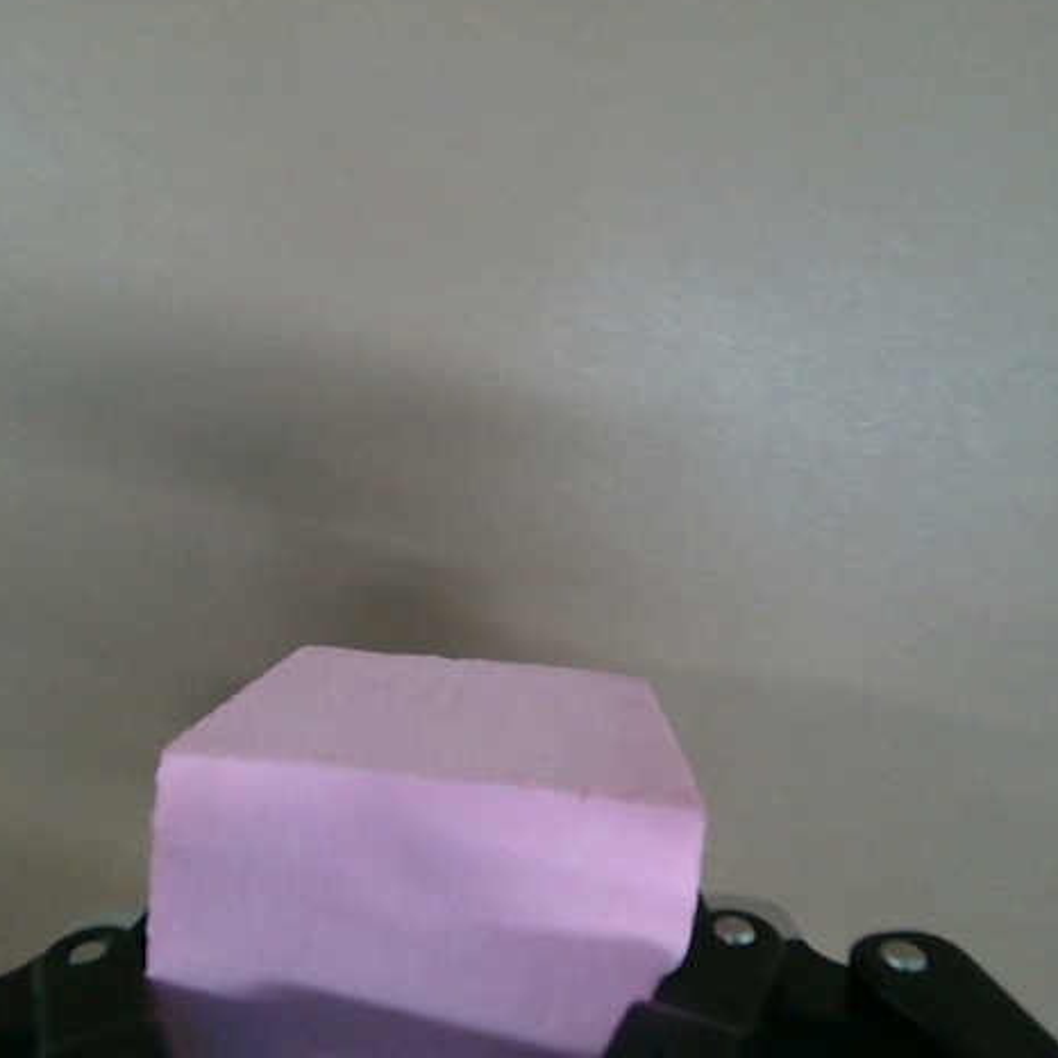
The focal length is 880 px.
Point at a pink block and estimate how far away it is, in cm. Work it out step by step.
Pixel: (421, 854)
Endpoints: (155, 852), (700, 852)
Size in pixels = 700 - 155 = 545 px
Real size ≈ 6.5 cm
Depth = focal length × real size / size in pixels = 880 × 6.5 / 545 = 10.5 cm
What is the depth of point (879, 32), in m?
0.228
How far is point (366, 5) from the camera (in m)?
0.237
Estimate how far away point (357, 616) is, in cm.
26.1
